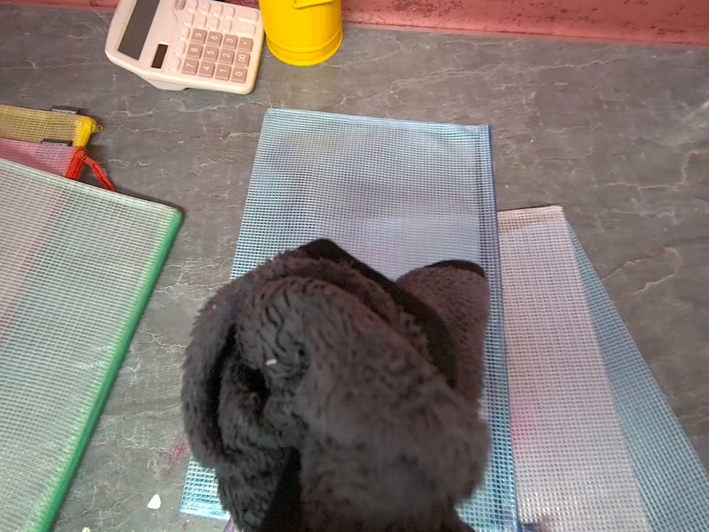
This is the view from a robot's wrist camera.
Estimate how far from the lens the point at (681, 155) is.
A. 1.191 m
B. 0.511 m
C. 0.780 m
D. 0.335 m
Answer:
D.
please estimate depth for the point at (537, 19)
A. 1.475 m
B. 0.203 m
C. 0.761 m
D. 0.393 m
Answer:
D.
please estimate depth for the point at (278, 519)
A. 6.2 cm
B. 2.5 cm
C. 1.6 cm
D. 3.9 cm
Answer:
A.
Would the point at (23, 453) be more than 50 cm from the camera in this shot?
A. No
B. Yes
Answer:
A.
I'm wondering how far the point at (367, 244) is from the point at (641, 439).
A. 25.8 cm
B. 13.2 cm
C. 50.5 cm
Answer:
A.
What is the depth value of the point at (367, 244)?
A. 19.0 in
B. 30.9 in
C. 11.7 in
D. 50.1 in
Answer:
C.
